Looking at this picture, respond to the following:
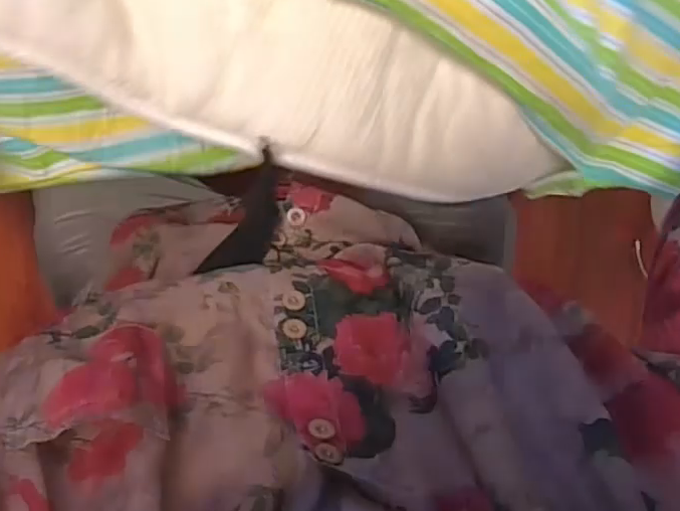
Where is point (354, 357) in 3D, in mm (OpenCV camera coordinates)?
(8, 53, 320)

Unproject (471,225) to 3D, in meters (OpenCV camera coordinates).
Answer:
(0.118, -0.024, 0.548)

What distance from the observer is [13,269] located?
1.06 meters

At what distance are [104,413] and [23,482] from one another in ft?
0.15

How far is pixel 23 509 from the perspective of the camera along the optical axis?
0.20 metres

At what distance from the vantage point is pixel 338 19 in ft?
1.25

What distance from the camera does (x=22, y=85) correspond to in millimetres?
464

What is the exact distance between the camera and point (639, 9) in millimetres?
424

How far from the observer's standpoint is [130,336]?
0.29 meters

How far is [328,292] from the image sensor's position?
0.35m

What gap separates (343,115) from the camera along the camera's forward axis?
40.4cm

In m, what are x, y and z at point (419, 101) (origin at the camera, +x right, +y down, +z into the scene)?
(0.058, -0.109, 0.432)

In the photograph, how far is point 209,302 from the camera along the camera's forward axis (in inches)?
13.09
